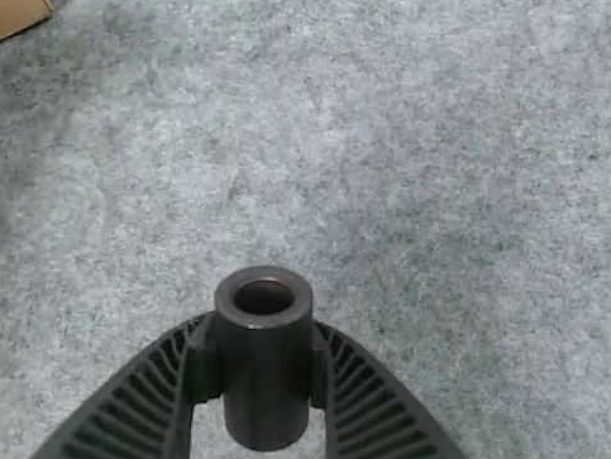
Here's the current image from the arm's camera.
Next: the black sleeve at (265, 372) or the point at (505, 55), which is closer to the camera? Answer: The black sleeve at (265, 372).
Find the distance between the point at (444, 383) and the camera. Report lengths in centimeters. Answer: Roughly 21.0 centimeters.
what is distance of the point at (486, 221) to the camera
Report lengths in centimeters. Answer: Roughly 23.0 centimeters.
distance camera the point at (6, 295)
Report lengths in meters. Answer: Roughly 0.228 meters.
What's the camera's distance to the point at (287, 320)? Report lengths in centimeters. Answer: Roughly 11.0 centimeters.
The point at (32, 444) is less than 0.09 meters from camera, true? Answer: No.
